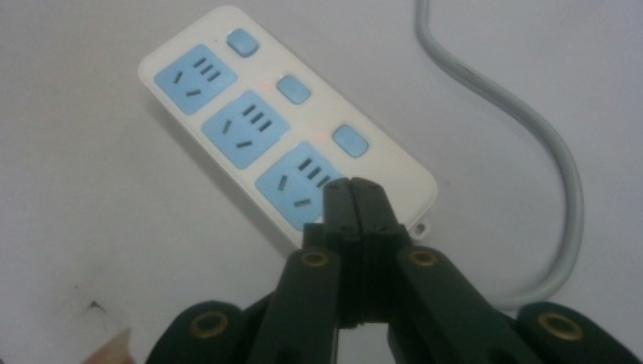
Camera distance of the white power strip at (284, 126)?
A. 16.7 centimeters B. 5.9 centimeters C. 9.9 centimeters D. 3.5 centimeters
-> A. 16.7 centimeters
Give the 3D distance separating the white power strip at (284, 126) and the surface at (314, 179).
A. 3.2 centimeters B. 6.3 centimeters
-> A. 3.2 centimeters
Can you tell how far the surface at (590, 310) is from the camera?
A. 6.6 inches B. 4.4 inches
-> A. 6.6 inches
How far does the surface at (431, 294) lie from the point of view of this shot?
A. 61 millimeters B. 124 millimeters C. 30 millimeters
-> A. 61 millimeters
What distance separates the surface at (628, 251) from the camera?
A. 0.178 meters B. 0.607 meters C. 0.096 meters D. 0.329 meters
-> A. 0.178 meters
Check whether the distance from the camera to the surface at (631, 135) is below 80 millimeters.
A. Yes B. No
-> B. No
